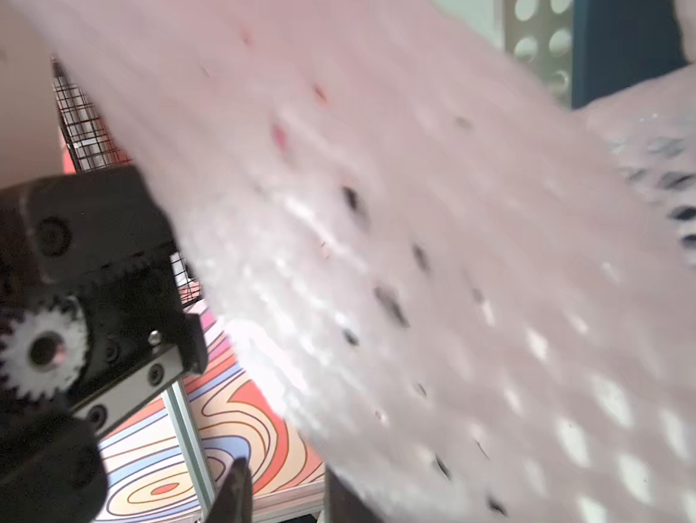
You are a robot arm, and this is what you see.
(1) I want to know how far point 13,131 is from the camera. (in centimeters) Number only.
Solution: 8.3
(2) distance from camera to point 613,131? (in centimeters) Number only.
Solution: 11.4
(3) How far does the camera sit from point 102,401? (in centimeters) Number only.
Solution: 9.9
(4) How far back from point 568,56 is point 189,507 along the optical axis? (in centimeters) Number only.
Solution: 56.3
